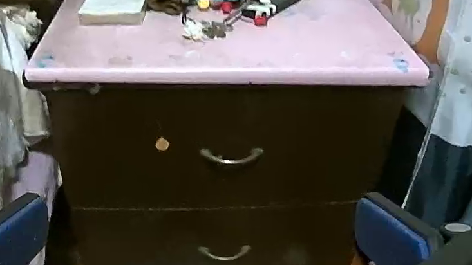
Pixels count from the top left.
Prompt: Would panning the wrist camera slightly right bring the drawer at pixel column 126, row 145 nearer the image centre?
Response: No.

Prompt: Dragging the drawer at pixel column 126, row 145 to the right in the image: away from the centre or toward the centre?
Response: Toward the centre.

